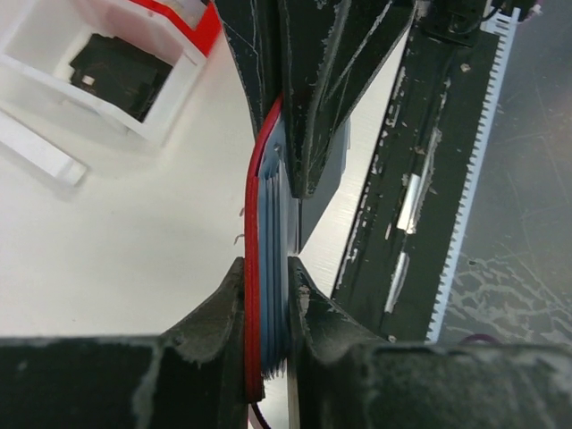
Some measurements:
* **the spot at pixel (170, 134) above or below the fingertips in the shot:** above
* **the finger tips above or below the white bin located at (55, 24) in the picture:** below
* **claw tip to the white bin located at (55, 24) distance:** 44.7 centimeters
